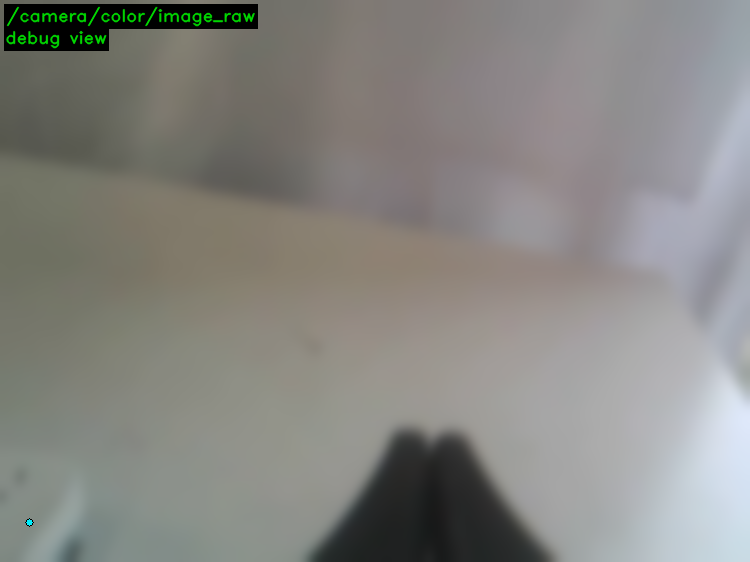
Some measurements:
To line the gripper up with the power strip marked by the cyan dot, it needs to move 16.0 cm to the left.
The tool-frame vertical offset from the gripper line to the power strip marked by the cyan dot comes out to 11.2 cm down.
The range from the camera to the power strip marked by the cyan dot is 27.5 cm.
